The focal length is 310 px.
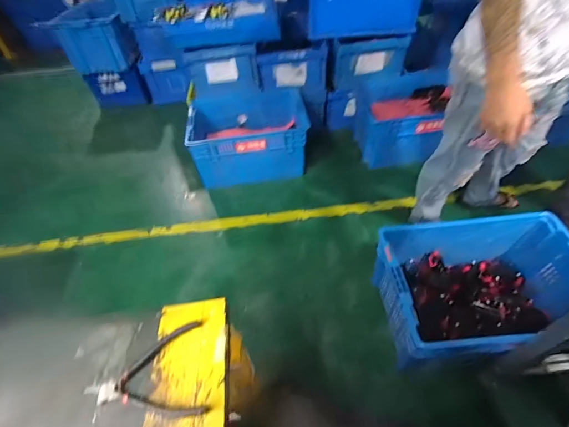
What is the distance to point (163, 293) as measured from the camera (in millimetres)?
1192

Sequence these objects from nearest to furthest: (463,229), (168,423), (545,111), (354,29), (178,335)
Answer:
1. (168,423)
2. (178,335)
3. (545,111)
4. (463,229)
5. (354,29)

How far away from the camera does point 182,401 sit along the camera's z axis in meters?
0.364

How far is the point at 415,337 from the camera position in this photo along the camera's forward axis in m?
0.815

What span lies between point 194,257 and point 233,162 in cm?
48.4

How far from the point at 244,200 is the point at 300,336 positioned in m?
0.740

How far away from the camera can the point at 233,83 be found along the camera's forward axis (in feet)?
5.267

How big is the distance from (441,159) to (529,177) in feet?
3.074

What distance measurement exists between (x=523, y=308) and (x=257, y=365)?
91.1 centimetres

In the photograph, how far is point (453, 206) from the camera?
1552 mm

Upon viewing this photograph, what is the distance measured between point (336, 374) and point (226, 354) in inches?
29.95

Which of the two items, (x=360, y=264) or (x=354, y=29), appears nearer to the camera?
(x=360, y=264)

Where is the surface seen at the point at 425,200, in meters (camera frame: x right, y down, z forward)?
(0.544, -0.050, 1.196)

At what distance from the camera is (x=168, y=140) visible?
1.858 m

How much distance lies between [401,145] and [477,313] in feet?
2.596

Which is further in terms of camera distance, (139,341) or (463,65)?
(463,65)

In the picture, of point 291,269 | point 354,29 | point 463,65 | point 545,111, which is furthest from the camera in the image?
point 354,29

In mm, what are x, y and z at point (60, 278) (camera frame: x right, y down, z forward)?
(-954, 278, 1322)

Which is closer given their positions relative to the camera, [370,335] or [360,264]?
[370,335]

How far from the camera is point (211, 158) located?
4.843ft

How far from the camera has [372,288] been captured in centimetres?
125.4

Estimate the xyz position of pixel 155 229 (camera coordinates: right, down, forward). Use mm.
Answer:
(-651, 79, 1558)

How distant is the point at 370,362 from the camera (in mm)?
1053
